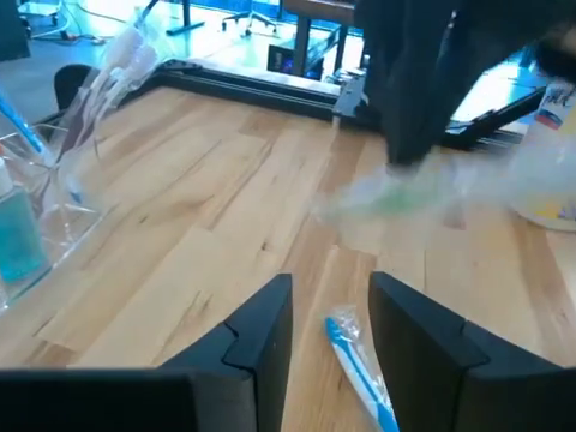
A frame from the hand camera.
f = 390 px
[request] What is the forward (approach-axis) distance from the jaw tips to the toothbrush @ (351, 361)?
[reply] about 0.120 metres
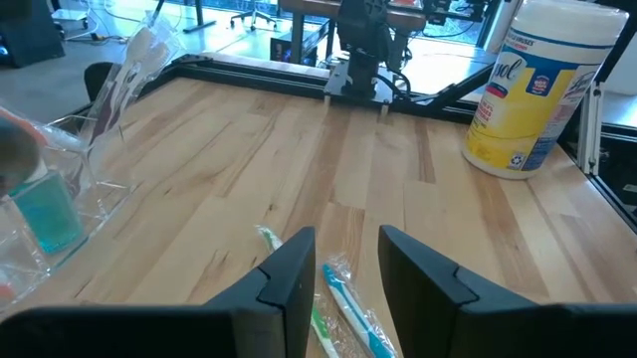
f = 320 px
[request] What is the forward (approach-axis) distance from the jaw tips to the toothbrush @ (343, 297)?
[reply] about 0.122 metres
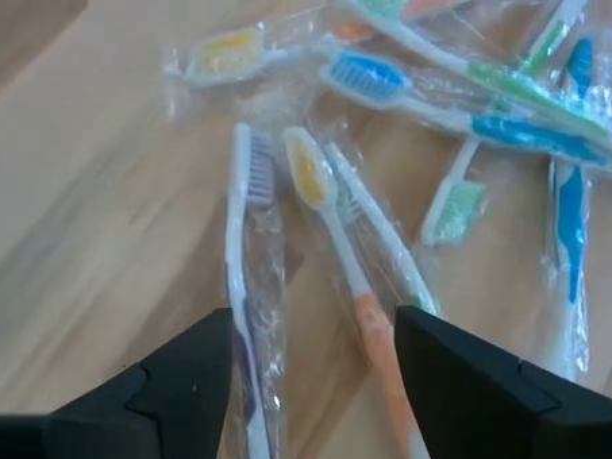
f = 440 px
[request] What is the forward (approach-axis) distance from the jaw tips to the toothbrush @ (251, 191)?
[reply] about 0.065 metres
